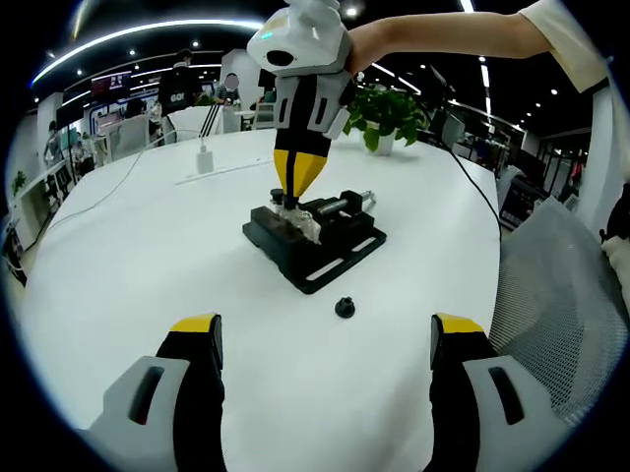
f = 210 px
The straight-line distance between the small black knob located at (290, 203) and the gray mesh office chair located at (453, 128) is 490.3 centimetres.
